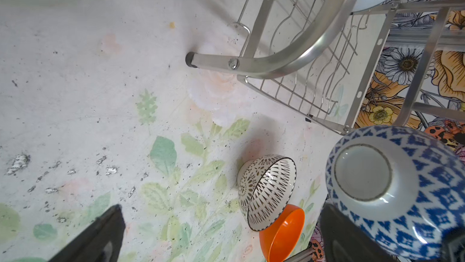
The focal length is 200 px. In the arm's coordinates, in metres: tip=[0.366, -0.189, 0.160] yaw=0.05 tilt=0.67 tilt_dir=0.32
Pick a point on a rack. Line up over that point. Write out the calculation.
Rack: pixel (330, 40)
Going straight down, the gripper lands at: (131, 120)
Error right in the image ≈ 0.083 m
Error up in the image ≈ 0.075 m
Image right, in the arm's axes = (cos(yaw), sin(yaw)) = (cos(0.05), sin(0.05)) = (0.999, 0.050)
Image up, in the arm's axes = (-sin(yaw), cos(yaw)) = (-0.050, 0.999)
Move = error right × image right + error up × image up = 0.083 × (0.999, 0.050) + 0.075 × (-0.050, 0.999) = (0.079, 0.079) m
Target = tip + move = (0.366, -0.189) + (0.079, 0.079) = (0.445, -0.110) m
Distance to move = √(0.079² + 0.079²) = 0.112 m
Lined up before moving (within 0.02 m)? 0.112 ≥ 0.02, so no
